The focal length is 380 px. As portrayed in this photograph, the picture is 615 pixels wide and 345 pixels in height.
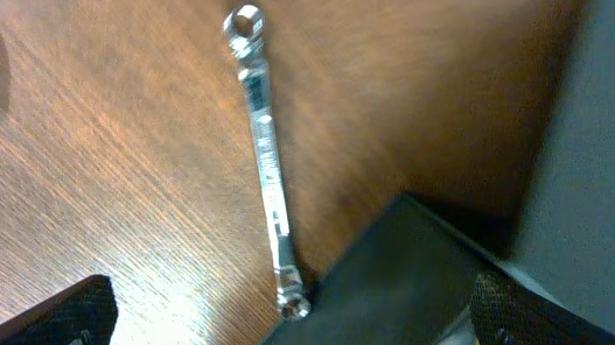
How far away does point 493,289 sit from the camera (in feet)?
0.289

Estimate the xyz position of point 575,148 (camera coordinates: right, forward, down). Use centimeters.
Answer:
(12.1, 17.3, -1.1)

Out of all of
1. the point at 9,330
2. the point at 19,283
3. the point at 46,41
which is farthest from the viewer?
the point at 19,283

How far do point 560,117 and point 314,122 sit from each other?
0.112 metres

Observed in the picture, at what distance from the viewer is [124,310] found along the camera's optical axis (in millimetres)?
201

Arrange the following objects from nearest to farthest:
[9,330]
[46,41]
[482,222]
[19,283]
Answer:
[9,330] < [46,41] < [19,283] < [482,222]

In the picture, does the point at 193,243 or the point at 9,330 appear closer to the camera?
the point at 9,330

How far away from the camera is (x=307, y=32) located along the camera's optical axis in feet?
0.580

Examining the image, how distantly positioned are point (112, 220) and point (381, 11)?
16.6 cm

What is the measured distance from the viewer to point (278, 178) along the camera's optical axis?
0.197m

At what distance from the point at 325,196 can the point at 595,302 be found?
5.15 inches

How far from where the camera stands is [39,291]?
0.185 m

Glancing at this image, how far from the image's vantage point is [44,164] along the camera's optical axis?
166 mm

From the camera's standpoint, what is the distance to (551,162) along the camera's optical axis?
0.163 m

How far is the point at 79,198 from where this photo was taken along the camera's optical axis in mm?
175

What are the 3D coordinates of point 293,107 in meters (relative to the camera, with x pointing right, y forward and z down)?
(-0.007, 0.187, -0.032)

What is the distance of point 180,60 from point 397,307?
149mm

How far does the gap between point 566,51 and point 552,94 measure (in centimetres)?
2.5

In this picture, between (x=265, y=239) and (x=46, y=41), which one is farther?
(x=265, y=239)

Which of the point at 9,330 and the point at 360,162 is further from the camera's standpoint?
the point at 360,162

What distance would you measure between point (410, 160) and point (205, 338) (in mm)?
156

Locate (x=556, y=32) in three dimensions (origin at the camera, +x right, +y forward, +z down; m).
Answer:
(0.139, 0.212, -0.079)

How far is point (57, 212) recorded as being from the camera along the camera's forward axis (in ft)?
0.573
